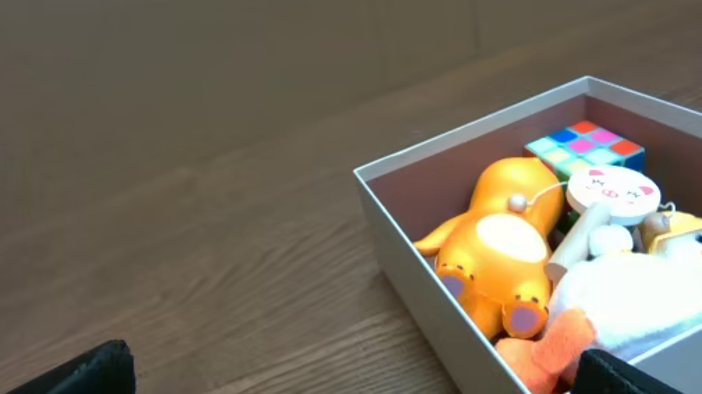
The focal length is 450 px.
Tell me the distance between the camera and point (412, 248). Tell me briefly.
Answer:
Roughly 228 mm.
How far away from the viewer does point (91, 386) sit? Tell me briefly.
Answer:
Roughly 80 mm from the viewpoint.
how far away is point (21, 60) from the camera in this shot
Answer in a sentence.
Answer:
It's 480 mm away.
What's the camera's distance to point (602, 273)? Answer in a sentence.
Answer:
It's about 214 mm away.
